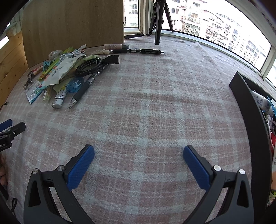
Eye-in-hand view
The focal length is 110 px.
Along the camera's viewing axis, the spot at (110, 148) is 11.2 centimeters out.
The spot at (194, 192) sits 8.2 centimeters from the camera.
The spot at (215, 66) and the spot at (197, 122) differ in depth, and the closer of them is the spot at (197, 122).
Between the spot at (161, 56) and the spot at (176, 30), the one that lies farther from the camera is the spot at (176, 30).
